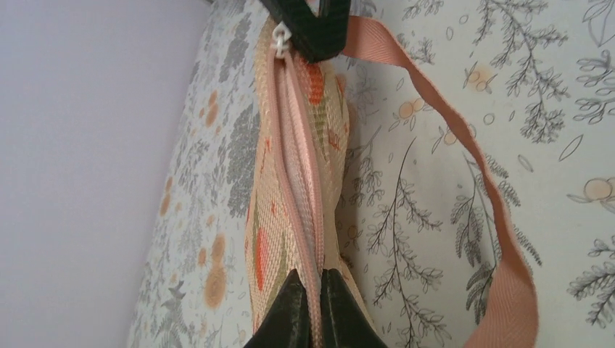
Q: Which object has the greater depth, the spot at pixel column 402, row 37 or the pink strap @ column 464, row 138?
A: The spot at pixel column 402, row 37
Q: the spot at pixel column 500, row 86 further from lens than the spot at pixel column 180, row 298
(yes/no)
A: No
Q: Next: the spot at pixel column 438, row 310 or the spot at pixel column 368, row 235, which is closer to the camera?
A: The spot at pixel column 438, row 310
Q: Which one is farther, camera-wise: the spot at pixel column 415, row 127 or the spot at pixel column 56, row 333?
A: The spot at pixel column 56, row 333
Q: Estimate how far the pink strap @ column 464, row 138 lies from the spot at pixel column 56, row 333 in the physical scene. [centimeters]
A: Around 57.7 cm
